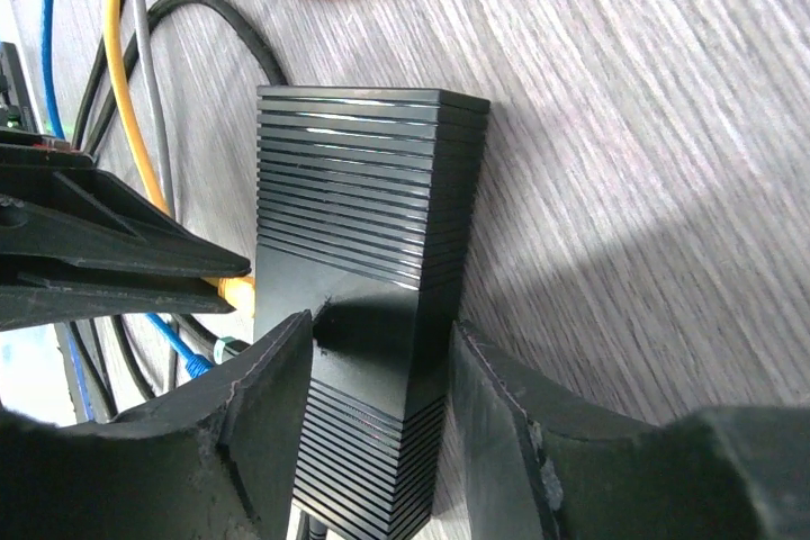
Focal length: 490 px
- Tell me whether the jaws would still fall short of the black power adapter once pushed 1 centimetre along their axis. Reply YES or NO.
- YES.
- How far sideways must you move the gripper to be aligned with the black power adapter?
- Left 0.1 centimetres.
